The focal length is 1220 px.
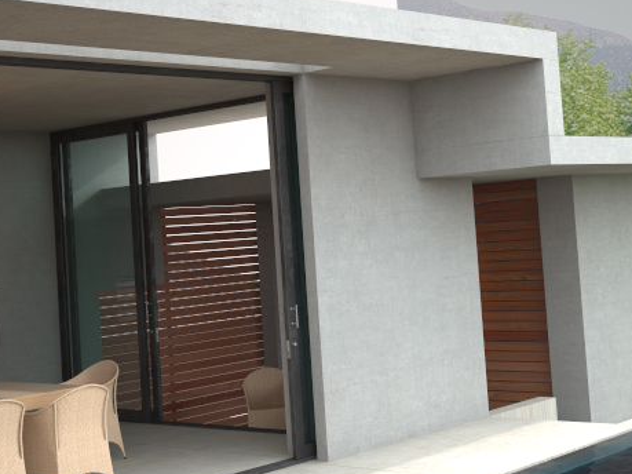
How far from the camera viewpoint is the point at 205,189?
1341 cm

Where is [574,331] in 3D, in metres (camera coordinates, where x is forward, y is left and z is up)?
(13.42, -2.87, -1.05)

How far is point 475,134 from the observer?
35.6ft

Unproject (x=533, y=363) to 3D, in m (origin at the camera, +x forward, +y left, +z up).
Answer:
(14.13, -2.53, -1.46)

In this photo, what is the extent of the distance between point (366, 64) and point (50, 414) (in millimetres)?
3687

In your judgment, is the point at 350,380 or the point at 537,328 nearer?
the point at 350,380

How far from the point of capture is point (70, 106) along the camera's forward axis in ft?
38.7

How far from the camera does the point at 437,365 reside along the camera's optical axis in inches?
451

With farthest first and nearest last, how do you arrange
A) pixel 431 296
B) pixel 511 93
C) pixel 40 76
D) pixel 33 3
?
pixel 431 296, pixel 511 93, pixel 40 76, pixel 33 3

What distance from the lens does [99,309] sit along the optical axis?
45.1 feet

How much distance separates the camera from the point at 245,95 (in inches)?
463

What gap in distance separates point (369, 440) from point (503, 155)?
275 cm

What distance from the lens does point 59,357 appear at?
46.6ft

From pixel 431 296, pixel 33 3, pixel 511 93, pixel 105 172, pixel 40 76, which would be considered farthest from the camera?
pixel 105 172

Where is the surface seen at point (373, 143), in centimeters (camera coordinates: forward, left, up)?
(1094, -52, 84)

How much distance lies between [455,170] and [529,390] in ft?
13.6

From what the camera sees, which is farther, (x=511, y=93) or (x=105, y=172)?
(x=105, y=172)

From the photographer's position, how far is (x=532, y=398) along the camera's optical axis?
12.9 m

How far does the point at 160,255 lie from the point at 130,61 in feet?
21.1

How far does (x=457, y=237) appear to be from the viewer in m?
11.8

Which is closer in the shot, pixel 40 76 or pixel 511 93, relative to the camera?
pixel 40 76

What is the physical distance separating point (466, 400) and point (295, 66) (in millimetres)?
3717

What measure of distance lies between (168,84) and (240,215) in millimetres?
6381
